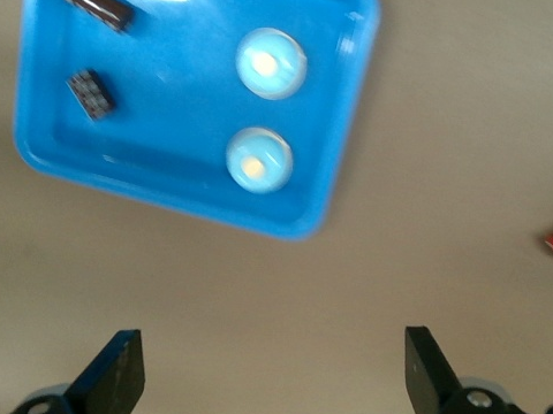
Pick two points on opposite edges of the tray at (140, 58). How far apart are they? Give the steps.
Actual size ≈ 33.4 cm
Endpoints: (22, 28), (352, 113)
Size in pixels = sqrt((352 - 22)^2 + (113 - 28)^2) = 341 px
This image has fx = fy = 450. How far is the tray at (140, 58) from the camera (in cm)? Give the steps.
Distance = focal length * actual size / size in pixels = 450 * 33.4 / 341 = 44.1 cm
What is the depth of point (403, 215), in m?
0.474
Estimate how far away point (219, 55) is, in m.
0.449
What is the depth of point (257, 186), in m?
0.441
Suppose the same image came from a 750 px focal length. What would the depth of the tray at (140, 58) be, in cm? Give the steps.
Distance = focal length * actual size / size in pixels = 750 * 33.4 / 341 = 73.5 cm
